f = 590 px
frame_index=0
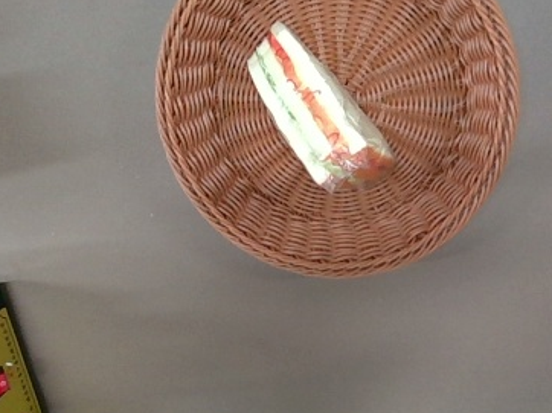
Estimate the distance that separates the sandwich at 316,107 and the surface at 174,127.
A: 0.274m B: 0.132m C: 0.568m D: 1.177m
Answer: B
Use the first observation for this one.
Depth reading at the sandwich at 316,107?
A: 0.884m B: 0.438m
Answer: B
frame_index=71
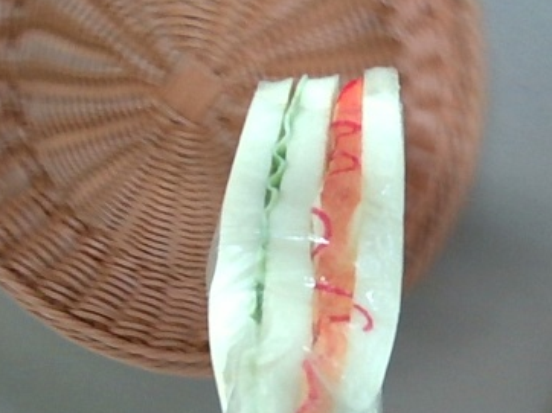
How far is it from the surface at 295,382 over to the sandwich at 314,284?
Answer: 0.027m
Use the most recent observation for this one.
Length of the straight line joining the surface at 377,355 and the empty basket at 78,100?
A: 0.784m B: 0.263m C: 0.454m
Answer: B
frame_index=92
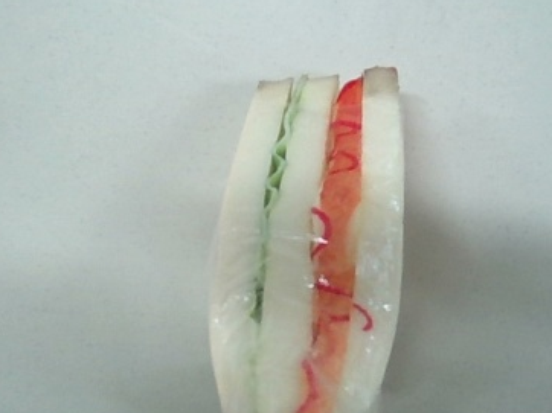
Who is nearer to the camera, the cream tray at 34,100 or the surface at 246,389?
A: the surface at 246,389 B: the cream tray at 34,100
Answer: A
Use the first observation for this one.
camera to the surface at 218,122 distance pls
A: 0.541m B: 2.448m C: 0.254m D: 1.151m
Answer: A
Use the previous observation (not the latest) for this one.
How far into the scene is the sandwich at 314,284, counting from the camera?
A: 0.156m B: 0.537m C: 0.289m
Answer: A
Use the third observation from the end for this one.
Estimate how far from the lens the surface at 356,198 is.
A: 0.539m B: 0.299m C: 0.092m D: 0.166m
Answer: A
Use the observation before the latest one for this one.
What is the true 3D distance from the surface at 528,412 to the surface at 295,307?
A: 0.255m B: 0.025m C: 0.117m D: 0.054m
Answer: A
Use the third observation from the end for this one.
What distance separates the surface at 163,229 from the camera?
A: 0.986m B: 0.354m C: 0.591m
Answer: C
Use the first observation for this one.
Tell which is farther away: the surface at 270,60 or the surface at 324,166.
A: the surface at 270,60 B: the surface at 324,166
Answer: A
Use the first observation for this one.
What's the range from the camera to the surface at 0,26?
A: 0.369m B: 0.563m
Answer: B
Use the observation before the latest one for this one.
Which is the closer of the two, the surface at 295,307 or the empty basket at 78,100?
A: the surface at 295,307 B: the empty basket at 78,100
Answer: A
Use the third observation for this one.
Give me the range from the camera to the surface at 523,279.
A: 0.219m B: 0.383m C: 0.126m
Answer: A
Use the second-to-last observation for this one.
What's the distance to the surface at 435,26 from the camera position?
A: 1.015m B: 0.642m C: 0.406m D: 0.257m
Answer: D
